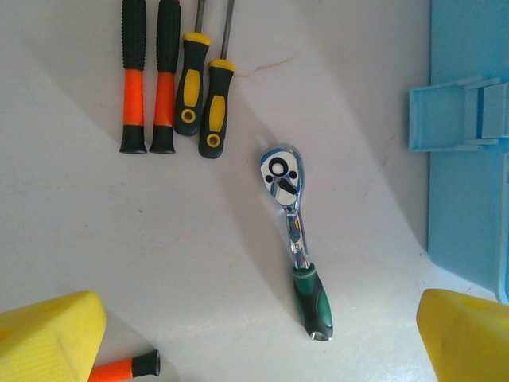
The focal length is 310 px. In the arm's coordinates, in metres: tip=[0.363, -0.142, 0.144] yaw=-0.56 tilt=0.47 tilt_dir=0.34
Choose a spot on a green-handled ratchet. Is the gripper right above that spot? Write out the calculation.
Green-handled ratchet: at (296, 231)
Going straight down, the gripper lands at: (205, 227)
Error right in the picture ≈ 0.061 m
Error up in the picture ≈ -0.005 m
Picture right, in the arm's axes = (cos(yaw), sin(yaw)) = (cos(-0.56), sin(-0.56)) = (0.847, -0.531)
Picture up, in the arm's axes = (-sin(yaw), cos(yaw)) = (0.531, 0.847)
Move = error right × picture right + error up × picture up = 0.061 × (0.847, -0.531) + (-0.005) × (0.531, 0.847) = (0.049, -0.037) m
New position = tip + move = (0.363, -0.142) + (0.049, -0.037) = (0.412, -0.179) m
Length of the move = √(0.049² + (-0.037)²) = 0.061 m
Lined up (within 0.02 m)? 0.061 ≥ 0.02, so no
